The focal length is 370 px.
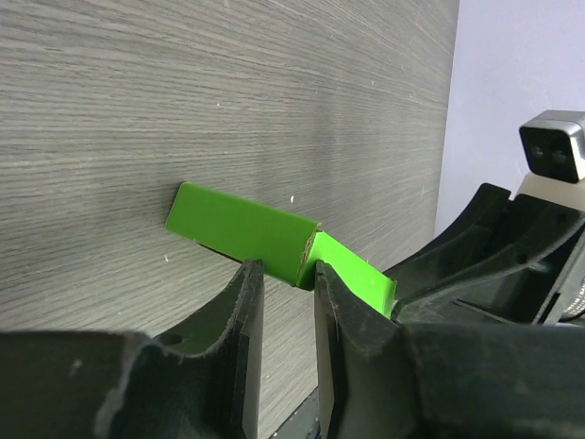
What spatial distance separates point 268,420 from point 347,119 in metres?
0.26

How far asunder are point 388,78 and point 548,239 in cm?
25.7

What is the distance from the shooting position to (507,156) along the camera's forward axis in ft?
2.20

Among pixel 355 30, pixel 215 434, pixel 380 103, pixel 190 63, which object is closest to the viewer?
pixel 215 434

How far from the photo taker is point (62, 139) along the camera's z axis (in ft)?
0.45

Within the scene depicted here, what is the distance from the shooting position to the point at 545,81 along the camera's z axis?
2.035 feet

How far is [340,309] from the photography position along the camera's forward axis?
0.09 meters

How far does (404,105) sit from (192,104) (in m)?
0.35

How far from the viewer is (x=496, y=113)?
66.5 centimetres

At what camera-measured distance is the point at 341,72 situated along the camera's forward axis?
311 mm

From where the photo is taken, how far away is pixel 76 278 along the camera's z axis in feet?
0.48

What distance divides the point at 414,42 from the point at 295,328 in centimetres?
38.3

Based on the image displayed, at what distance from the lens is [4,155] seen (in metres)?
0.12

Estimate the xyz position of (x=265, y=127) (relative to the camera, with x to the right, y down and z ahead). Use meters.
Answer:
(-0.017, -0.058, 0.236)

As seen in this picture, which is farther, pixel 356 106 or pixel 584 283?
pixel 356 106

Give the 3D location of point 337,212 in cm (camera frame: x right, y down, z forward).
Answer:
(4.1, -0.6, 34.0)

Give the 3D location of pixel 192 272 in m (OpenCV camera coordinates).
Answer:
(-0.054, 0.029, 0.200)

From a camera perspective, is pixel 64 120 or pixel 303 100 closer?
pixel 64 120

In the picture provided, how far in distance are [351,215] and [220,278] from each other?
0.18m

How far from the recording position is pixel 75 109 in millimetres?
139

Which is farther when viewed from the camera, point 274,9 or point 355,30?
point 355,30

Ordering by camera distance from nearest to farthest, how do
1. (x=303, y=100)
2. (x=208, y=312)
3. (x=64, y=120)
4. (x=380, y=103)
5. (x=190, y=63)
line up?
(x=208, y=312) < (x=64, y=120) < (x=190, y=63) < (x=303, y=100) < (x=380, y=103)
